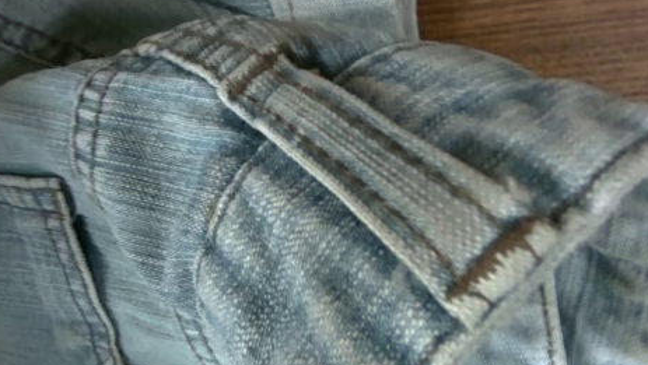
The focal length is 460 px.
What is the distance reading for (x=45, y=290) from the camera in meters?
0.135

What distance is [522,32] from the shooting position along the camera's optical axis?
119 millimetres

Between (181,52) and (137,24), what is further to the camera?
(137,24)

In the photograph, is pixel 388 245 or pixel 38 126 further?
pixel 38 126

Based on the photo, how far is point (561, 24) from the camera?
0.116 m

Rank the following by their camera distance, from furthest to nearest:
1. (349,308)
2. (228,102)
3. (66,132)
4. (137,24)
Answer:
(137,24), (66,132), (228,102), (349,308)

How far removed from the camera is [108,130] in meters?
0.097

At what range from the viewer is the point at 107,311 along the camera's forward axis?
135 millimetres

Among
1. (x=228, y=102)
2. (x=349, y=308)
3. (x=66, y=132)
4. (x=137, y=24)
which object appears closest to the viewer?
(x=349, y=308)

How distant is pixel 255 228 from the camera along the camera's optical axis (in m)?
0.074

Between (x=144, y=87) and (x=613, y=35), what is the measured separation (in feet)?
0.363

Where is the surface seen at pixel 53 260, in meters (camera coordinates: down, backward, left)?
(0.023, -0.129, 0.079)

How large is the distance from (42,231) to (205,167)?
7.2 centimetres

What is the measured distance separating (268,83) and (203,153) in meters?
0.018

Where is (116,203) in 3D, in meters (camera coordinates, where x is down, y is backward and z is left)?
(0.005, -0.100, 0.046)

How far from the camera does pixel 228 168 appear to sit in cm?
8.1

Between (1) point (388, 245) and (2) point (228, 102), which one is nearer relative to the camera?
(1) point (388, 245)

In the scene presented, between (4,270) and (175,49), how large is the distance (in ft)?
0.330

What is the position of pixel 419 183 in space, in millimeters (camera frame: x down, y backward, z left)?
(0, -63, -13)

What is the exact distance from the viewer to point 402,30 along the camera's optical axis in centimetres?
12.0

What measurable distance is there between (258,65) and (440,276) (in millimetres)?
51

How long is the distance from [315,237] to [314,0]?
0.081 m

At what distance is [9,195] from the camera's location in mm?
124
